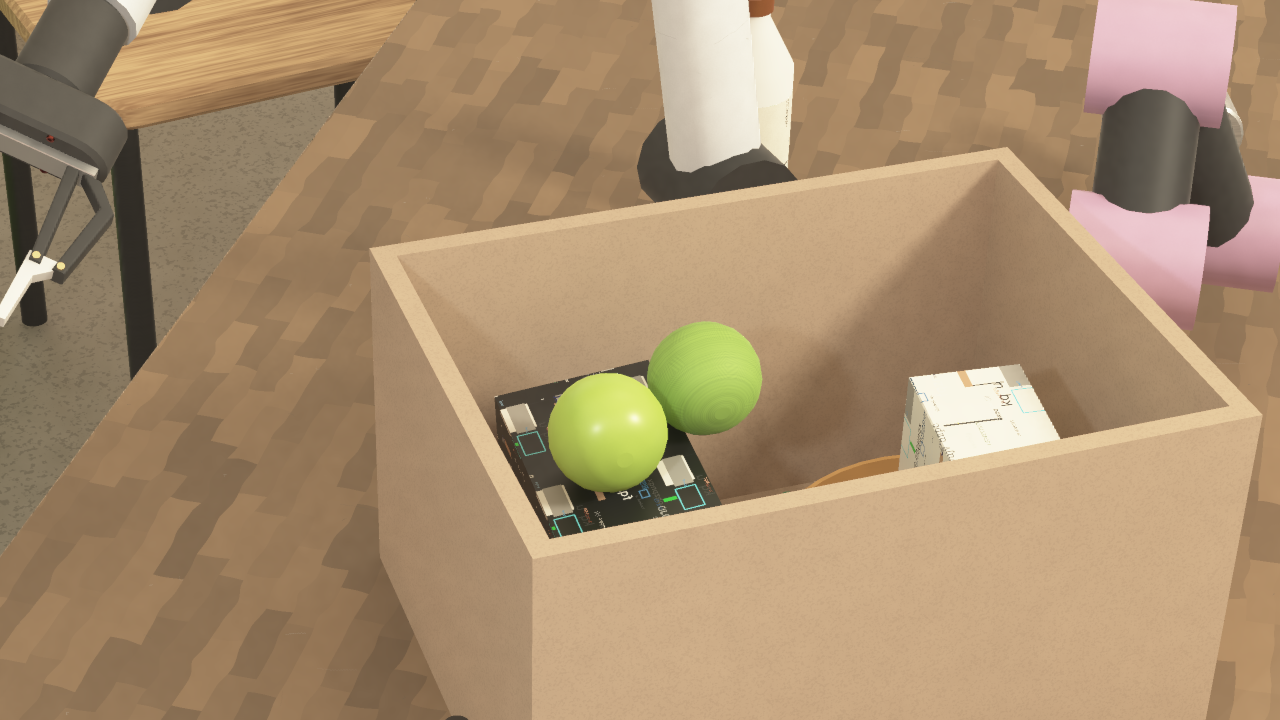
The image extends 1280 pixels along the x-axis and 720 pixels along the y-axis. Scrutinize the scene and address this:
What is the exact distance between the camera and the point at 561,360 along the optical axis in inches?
62.94

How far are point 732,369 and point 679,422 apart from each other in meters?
0.04

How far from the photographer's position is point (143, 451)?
1732 mm

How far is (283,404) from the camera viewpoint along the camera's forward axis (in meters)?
1.78

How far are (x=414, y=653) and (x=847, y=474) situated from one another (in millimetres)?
277

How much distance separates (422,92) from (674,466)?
0.74m

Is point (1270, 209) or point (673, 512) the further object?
point (1270, 209)

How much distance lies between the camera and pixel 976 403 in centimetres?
151.1

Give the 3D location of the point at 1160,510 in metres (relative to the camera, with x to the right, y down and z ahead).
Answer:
(0.274, 0.079, 1.422)

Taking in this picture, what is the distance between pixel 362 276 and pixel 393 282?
424mm

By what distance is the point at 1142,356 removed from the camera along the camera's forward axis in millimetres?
1498

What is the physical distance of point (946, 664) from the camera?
1.43 meters

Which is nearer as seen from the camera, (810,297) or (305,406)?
(810,297)

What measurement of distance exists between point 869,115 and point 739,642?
2.783ft

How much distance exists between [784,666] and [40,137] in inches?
20.97

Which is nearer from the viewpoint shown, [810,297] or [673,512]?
[673,512]

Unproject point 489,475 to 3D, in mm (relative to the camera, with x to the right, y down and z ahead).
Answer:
(-75, 58, 1347)

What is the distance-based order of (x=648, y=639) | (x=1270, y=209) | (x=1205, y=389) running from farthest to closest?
(x=1270, y=209), (x=1205, y=389), (x=648, y=639)

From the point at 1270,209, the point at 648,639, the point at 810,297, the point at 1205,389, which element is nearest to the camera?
the point at 648,639

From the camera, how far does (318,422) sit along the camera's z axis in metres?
1.76

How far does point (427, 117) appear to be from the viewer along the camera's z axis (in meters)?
2.11

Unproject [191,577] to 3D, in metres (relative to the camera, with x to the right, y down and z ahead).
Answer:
(-0.270, 0.131, 1.626)

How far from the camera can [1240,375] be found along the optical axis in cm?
184.0
